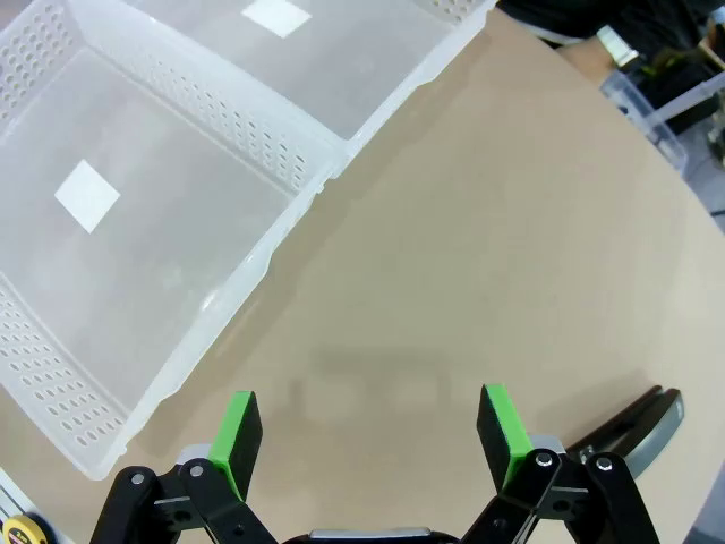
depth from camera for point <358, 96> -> 285 mm
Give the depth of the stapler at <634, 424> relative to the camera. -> 256 mm
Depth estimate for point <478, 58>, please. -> 310 mm
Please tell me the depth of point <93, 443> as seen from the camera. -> 177 mm
